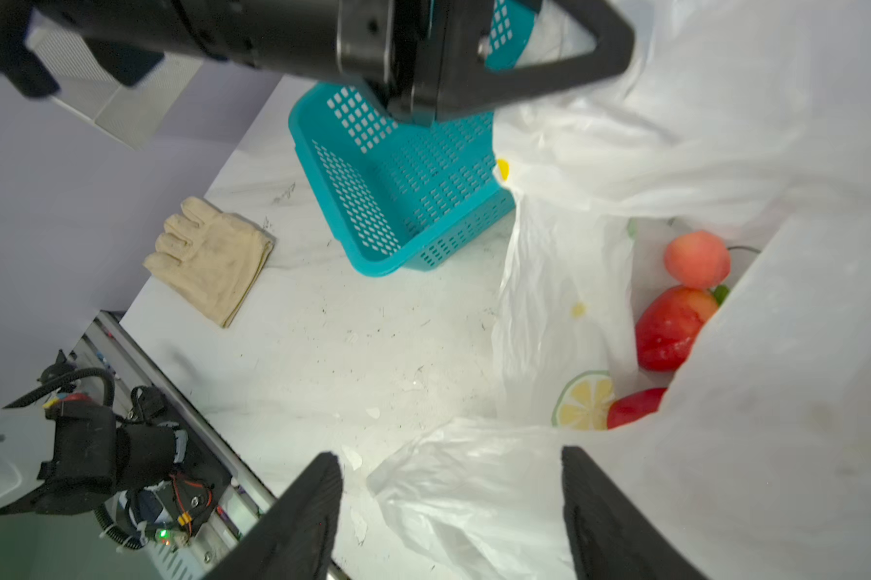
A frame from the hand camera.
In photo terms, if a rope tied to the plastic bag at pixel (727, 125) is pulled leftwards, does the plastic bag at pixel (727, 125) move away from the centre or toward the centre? Toward the centre.
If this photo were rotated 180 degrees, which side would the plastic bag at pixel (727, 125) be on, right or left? Left.
